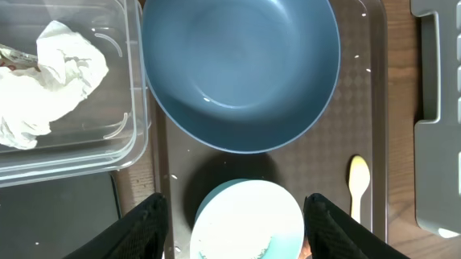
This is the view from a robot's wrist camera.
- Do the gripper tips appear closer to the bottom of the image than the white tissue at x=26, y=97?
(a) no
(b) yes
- b
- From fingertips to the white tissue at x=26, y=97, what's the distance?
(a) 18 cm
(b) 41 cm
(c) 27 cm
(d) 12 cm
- a
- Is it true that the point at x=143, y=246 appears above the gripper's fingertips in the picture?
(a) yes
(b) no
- b
